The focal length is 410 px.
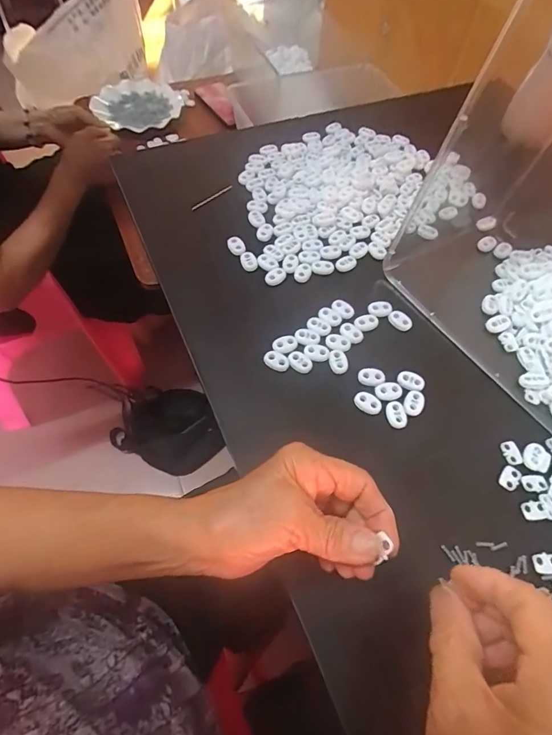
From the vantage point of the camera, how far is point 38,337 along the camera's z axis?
0.865 meters

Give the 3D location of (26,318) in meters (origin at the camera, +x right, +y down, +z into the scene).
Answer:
(-0.502, -0.099, 0.815)

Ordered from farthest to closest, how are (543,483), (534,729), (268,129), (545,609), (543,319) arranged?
(268,129) → (543,319) → (543,483) → (545,609) → (534,729)

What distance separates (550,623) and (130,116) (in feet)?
3.568

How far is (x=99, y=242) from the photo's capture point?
34.68 inches

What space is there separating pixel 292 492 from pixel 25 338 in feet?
2.750

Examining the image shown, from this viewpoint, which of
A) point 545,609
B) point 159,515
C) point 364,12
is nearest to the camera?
point 545,609

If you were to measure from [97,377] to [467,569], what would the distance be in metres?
0.990

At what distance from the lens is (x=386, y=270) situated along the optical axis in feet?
1.325

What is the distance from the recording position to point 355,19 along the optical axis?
104.8cm

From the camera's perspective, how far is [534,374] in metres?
0.350

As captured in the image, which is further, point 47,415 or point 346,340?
point 47,415

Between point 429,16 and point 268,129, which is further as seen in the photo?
point 429,16

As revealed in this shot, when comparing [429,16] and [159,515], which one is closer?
[159,515]

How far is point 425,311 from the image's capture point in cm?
39.1

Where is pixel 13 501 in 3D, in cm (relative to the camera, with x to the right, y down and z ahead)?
(-18.2, 9.3, 28.3)

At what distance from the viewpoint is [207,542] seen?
225 millimetres

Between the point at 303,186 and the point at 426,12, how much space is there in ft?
3.498

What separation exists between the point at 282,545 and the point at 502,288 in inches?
13.06

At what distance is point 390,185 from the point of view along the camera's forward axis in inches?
18.36

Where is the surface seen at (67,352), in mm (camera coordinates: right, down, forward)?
(-478, -35, 929)

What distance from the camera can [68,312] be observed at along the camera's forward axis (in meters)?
0.817

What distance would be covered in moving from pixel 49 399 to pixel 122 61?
102.2cm
